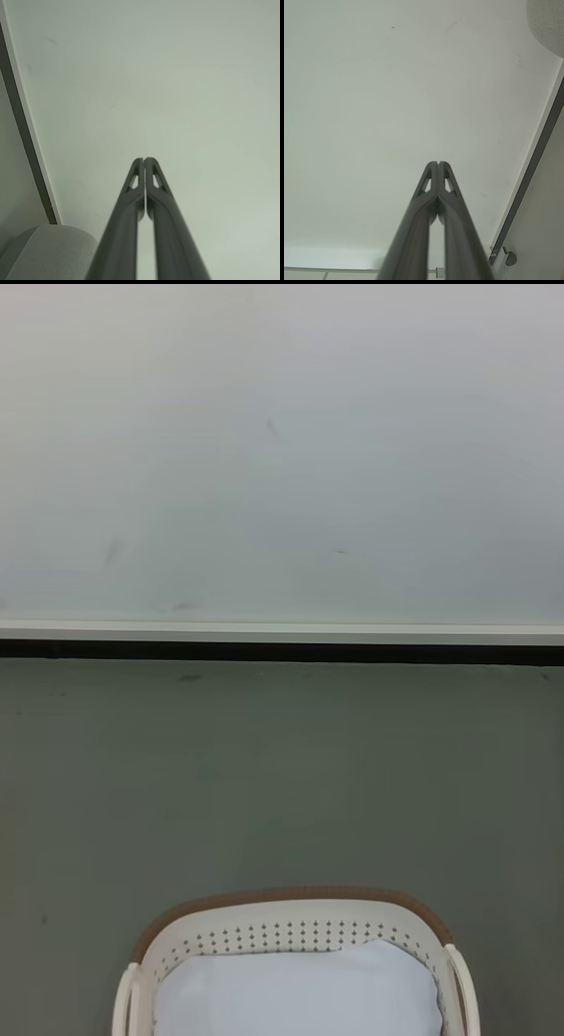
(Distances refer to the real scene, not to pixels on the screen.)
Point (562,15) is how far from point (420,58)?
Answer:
around 41.2 cm
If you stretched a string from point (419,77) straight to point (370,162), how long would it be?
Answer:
around 37.8 cm
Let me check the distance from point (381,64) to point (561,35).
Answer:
around 47.5 cm
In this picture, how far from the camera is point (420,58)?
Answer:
around 59.5 cm
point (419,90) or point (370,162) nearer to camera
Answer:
point (419,90)
